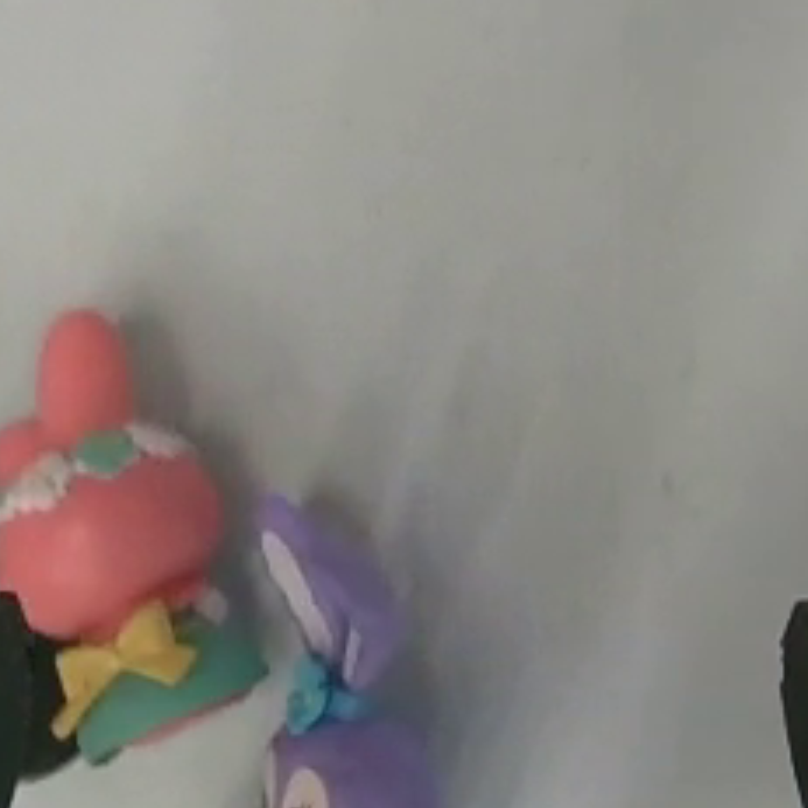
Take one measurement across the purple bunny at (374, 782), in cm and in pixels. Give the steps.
True size ≈ 2.8 cm
Edge pixels: (266, 784), (434, 782)
Size in the image = √((434 − 266)² + (784 − 782)²) = 168 px
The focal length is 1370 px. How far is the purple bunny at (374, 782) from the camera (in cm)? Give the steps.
Depth = focal length × true size ÷ size in the image = 1370 × 2.8 ÷ 168 = 22.8 cm
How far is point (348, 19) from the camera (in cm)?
26.7
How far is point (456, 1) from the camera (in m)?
0.261
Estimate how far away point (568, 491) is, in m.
0.250
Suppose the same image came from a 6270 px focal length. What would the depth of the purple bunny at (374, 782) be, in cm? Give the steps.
Depth = focal length × true size ÷ size in the image = 6270 × 2.8 ÷ 168 = 104.5 cm
